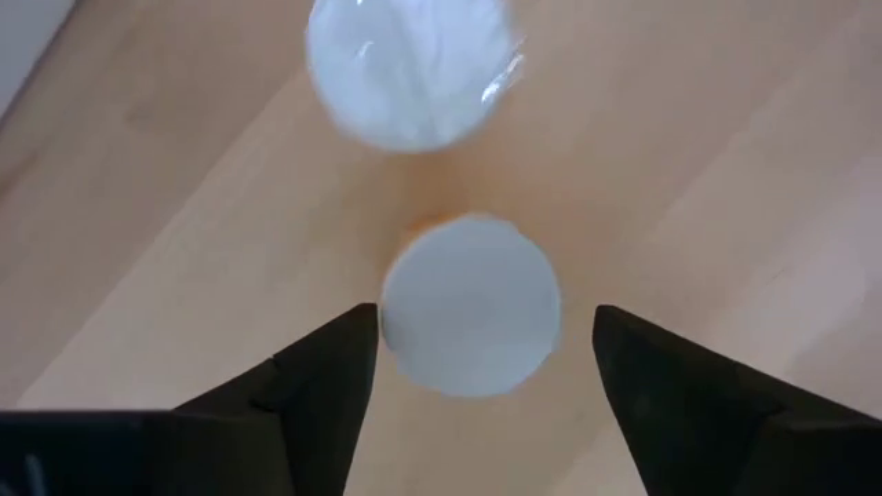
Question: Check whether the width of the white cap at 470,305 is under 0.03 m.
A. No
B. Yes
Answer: A.

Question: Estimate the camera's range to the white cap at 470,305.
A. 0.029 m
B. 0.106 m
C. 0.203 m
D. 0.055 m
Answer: B.

